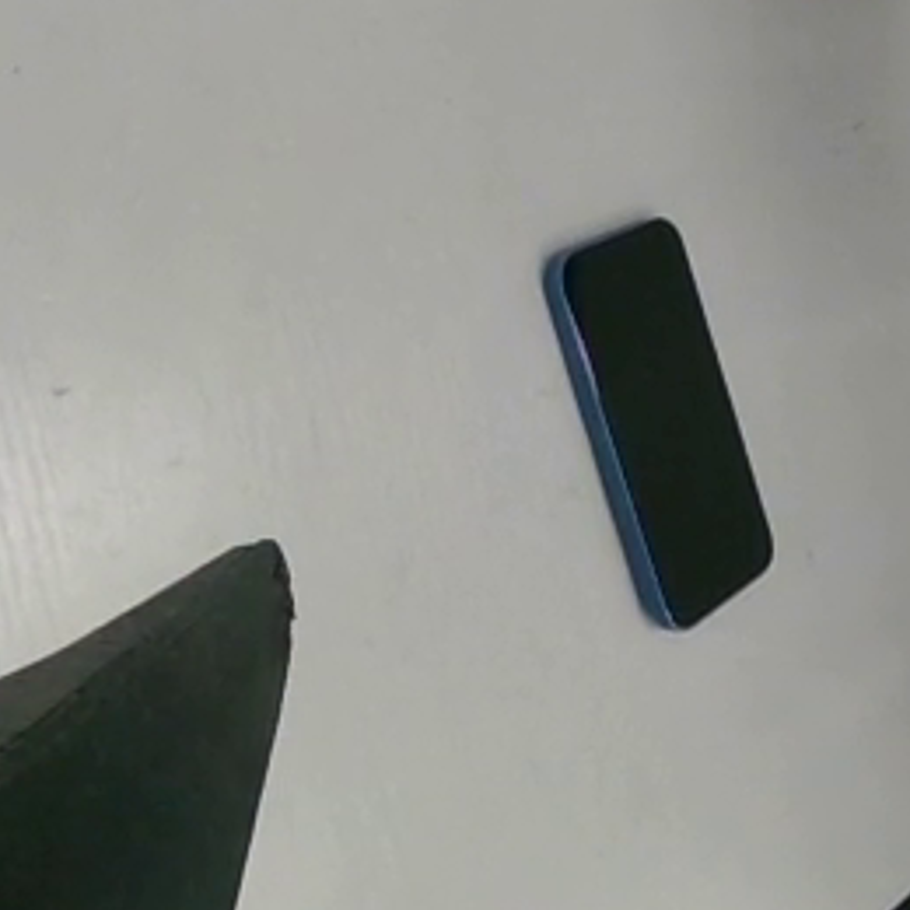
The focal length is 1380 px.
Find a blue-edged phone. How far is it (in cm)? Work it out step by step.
Location: (659, 421)
Edge pixels: (603, 236), (718, 607)
Apparent size = sqrt((718 - 603)^2 + (607 - 236)^2) = 388 px
True size: about 14.7 cm
Distance from the camera = focal length * true size / apparent size = 1380 * 14.7 / 388 = 52.3 cm
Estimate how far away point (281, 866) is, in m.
0.40
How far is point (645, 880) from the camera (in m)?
0.50
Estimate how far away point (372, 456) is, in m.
0.43
